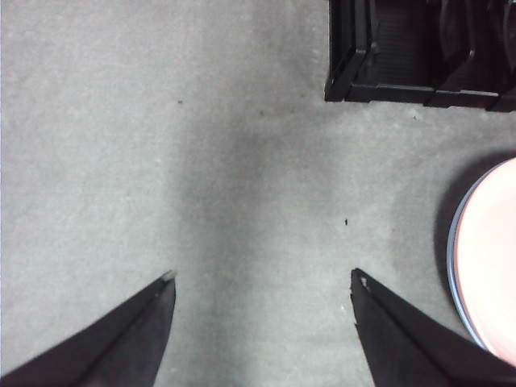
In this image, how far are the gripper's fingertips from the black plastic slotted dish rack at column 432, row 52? Approximately 325 mm
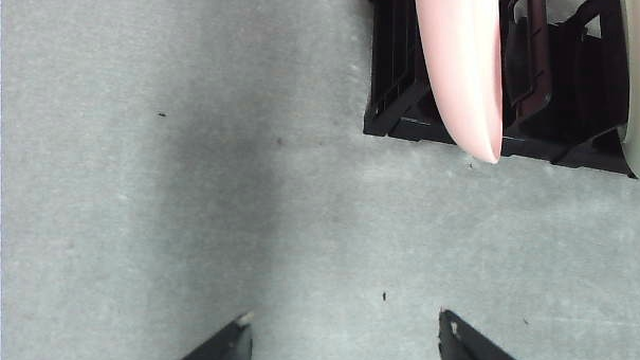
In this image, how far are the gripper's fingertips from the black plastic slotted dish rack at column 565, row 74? Approximately 338 mm
